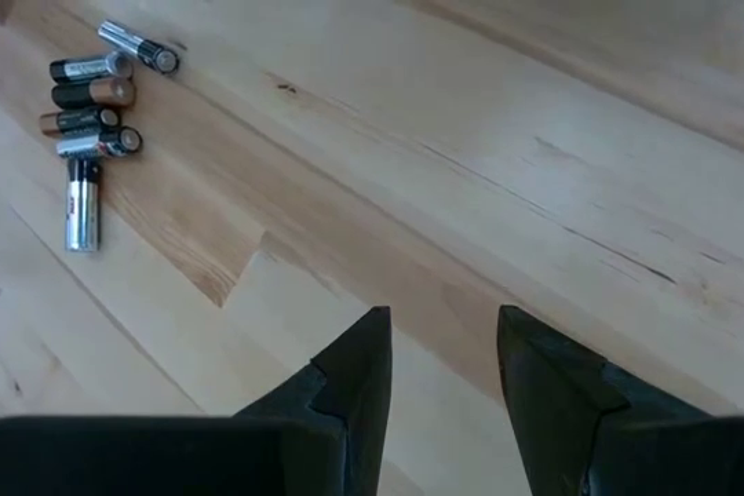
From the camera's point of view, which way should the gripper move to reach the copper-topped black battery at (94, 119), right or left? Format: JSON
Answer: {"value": "left"}
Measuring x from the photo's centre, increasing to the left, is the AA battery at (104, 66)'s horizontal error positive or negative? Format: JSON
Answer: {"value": "positive"}
